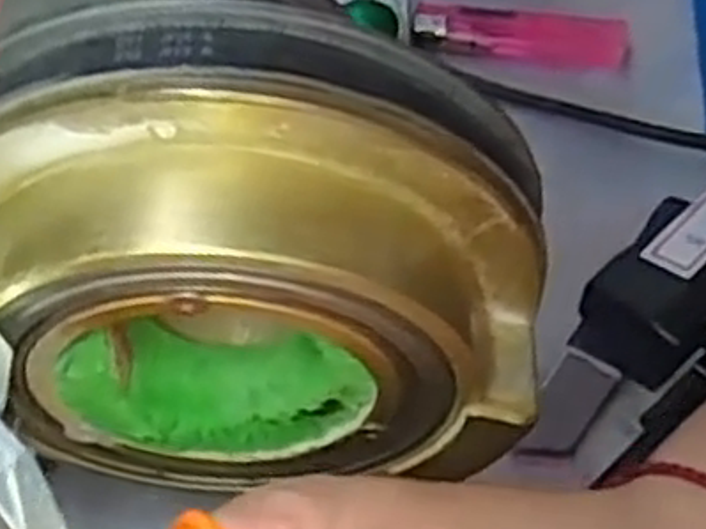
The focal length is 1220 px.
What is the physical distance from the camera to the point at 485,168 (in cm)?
20.2

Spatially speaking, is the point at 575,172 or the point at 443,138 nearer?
the point at 443,138

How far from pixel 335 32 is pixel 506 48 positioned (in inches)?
10.37

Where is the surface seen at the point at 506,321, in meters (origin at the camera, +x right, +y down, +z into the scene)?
(0.030, 0.011, 0.239)

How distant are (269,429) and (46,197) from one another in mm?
72

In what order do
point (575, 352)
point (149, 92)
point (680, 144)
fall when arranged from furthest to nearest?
1. point (680, 144)
2. point (575, 352)
3. point (149, 92)

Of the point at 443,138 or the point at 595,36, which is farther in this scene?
the point at 595,36

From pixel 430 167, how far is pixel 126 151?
4.9 centimetres

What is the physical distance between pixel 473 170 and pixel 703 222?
5.09 inches

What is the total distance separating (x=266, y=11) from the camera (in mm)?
197

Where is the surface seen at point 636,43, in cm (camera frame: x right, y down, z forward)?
(10.3, -8.1, 45.2)

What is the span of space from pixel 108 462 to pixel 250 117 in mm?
93

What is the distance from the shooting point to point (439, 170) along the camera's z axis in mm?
200

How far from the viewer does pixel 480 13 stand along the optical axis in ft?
1.487

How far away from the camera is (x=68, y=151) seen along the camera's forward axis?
196mm

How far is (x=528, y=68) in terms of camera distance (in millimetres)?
451

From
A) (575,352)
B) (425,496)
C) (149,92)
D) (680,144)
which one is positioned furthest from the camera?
(680,144)

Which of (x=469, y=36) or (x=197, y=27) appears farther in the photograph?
(x=469, y=36)

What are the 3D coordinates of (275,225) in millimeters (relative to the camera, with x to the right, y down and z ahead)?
(-13, -6, 199)

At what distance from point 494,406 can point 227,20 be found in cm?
8.6

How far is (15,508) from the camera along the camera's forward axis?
0.190 meters

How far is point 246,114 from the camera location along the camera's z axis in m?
0.189

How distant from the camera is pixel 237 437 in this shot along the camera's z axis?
0.246 m
